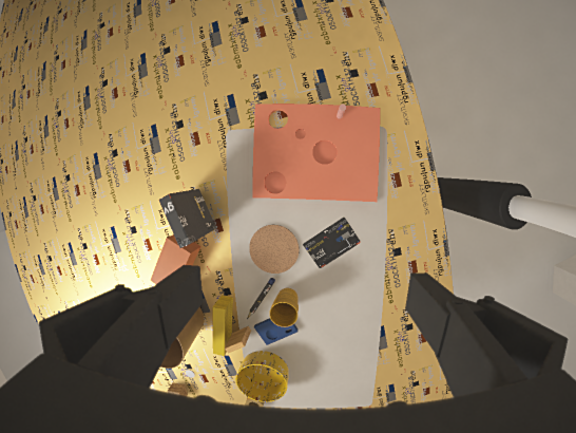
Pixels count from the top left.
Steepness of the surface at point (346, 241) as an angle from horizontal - 0 degrees
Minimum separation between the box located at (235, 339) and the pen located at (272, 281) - 1.7 centimeters
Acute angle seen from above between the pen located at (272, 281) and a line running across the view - 58 degrees
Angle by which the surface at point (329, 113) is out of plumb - 90 degrees
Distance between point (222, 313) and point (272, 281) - 10.5 centimeters
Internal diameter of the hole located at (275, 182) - 3.7 centimeters
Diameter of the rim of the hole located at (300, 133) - 1.7 centimeters
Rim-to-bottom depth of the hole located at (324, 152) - 0.8 centimeters
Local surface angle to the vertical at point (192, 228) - 0 degrees
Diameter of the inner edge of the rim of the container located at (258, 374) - 9.8 centimeters
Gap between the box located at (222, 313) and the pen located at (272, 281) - 3.0 centimeters
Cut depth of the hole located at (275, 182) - 0.7 centimeters
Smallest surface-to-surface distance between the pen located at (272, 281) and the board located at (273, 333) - 1.9 centimeters
